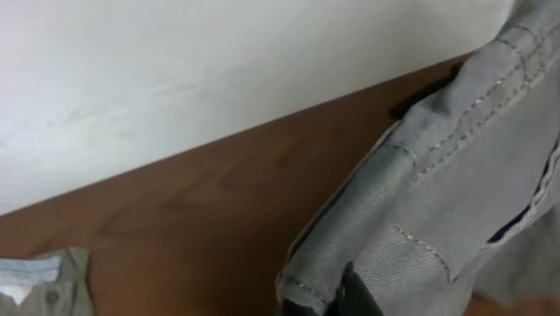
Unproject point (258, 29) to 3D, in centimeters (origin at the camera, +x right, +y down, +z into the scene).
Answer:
(-3.4, -21.1, 73.1)

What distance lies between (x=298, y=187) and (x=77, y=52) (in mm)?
396

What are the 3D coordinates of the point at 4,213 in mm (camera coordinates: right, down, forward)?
(-425, 85, 744)

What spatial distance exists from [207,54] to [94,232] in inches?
12.90

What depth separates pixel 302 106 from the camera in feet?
2.991

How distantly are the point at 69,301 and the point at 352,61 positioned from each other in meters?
0.630

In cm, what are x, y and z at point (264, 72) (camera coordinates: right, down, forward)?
(-2.7, -15.4, 80.0)

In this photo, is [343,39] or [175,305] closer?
[175,305]

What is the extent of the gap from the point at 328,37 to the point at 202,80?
0.247 meters

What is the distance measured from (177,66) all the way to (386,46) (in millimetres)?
441

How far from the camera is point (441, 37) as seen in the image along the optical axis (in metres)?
0.982

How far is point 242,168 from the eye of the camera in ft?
2.678

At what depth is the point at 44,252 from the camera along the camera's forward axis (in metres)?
0.703

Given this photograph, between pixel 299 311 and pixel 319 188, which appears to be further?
pixel 319 188

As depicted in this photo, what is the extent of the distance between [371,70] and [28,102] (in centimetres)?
62.7

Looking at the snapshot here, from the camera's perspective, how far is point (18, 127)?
65.5 centimetres

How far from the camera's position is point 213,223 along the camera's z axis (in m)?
0.736

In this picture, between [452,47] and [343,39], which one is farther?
[452,47]

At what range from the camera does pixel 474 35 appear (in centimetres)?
103.8

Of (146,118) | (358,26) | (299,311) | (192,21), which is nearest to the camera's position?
(299,311)

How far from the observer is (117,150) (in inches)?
30.07

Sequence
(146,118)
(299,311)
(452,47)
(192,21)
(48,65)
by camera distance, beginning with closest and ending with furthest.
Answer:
(299,311) → (48,65) → (192,21) → (146,118) → (452,47)

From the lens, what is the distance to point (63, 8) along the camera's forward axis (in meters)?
0.573
